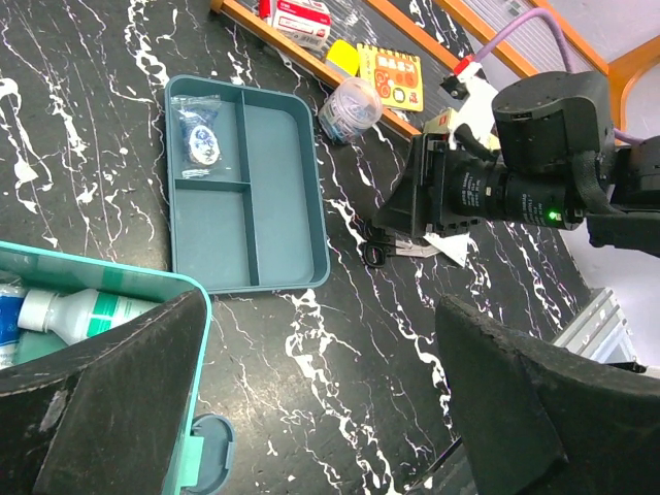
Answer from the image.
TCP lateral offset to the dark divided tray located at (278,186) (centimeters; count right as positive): -4.8
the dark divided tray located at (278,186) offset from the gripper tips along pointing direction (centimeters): 25.7
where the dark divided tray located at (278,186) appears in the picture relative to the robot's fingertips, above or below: above
